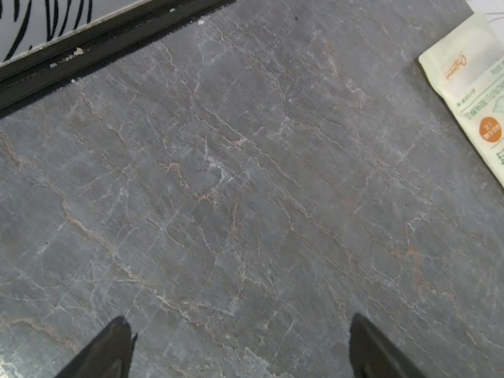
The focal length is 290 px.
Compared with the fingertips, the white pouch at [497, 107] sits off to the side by 28 cm to the right.
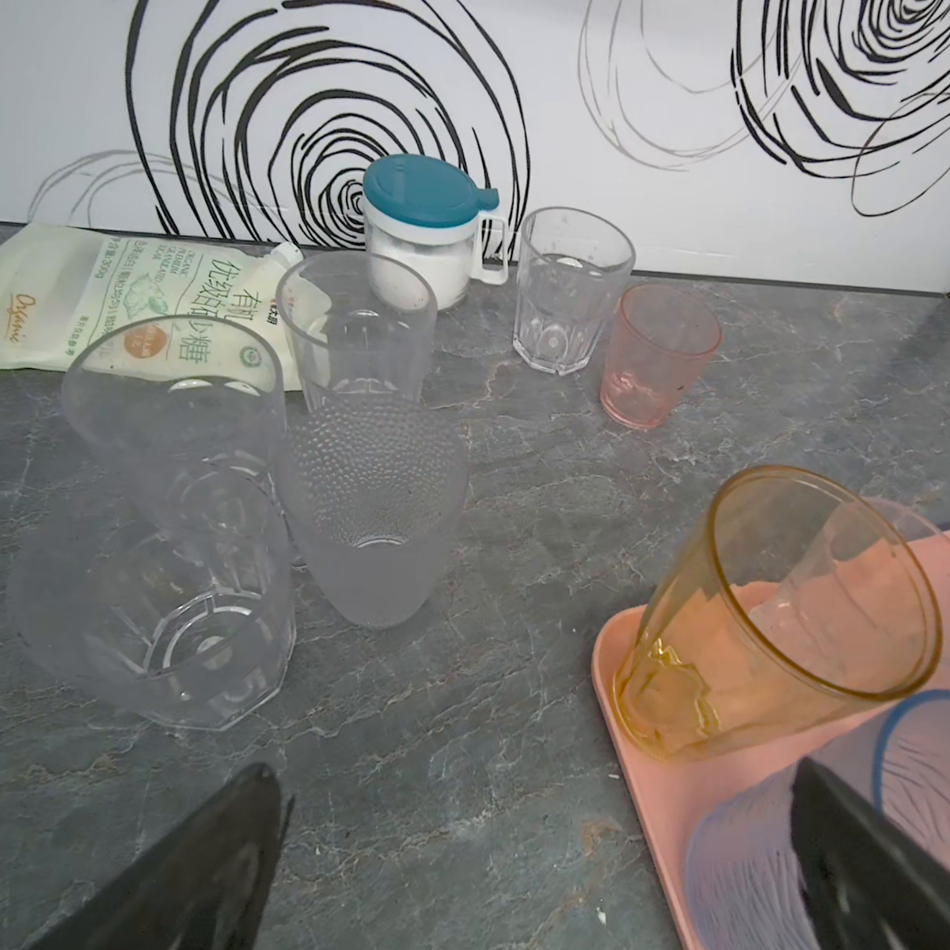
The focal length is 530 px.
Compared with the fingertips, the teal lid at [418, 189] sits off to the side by 8 cm to the left.
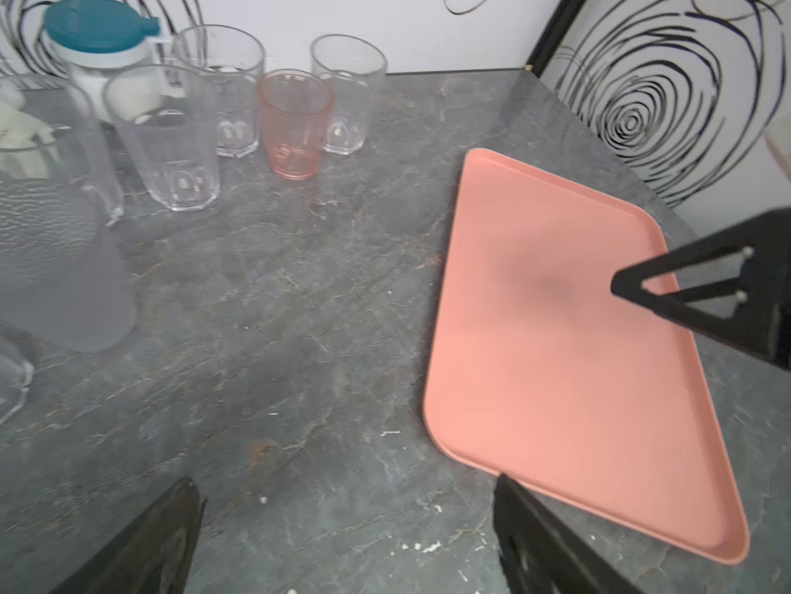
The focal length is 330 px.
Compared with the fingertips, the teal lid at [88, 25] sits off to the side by 24 cm to the left.
